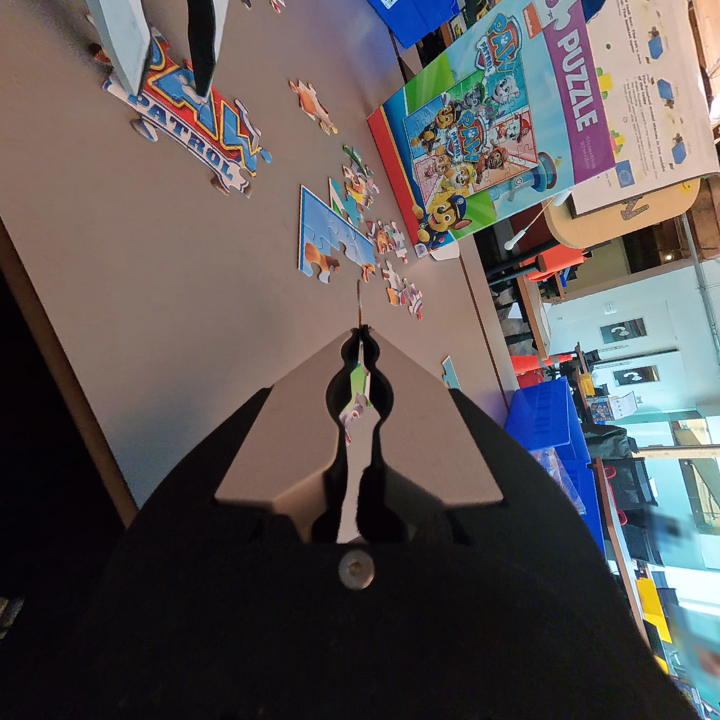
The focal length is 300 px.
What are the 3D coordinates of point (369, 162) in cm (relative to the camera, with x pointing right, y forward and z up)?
(1.1, 35.8, 23.4)

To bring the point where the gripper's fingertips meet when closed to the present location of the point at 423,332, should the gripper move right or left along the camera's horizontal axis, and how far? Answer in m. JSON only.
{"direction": "right", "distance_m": 0.078}

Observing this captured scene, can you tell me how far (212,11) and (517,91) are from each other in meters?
0.283

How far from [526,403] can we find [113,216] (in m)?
0.673

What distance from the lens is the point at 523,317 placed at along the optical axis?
2007mm

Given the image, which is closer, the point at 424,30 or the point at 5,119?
the point at 5,119

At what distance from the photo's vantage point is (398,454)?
7.4 cm

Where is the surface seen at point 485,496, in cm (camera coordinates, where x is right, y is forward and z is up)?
(2.7, 6.5, -2.9)

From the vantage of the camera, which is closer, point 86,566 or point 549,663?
point 549,663

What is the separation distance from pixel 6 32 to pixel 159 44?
76mm

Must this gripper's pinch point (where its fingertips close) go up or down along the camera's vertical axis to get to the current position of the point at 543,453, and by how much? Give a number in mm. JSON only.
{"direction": "down", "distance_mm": 165}

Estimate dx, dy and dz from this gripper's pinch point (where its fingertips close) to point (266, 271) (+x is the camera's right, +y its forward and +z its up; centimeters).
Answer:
(-6.2, 4.7, 4.3)

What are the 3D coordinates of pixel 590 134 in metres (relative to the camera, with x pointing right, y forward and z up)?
(0.215, 0.282, 0.210)

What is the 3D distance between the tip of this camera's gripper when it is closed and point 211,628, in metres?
0.124

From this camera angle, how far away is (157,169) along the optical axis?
157 mm

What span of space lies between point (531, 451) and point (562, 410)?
5.06 inches

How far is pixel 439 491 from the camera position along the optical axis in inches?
2.57

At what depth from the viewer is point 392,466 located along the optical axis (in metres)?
0.071

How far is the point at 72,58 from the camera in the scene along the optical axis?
0.137 metres

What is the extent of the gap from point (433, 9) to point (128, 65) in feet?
2.105

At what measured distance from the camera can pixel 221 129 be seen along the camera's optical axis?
0.641 ft

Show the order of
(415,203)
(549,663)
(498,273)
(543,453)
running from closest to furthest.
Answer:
(549,663)
(415,203)
(543,453)
(498,273)

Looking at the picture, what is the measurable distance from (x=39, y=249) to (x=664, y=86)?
65.6cm

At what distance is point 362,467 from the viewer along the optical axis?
0.230 meters

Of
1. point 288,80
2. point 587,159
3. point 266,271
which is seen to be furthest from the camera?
point 587,159

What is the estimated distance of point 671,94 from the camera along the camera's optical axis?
38.9 cm

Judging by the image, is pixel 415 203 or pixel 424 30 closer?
pixel 415 203
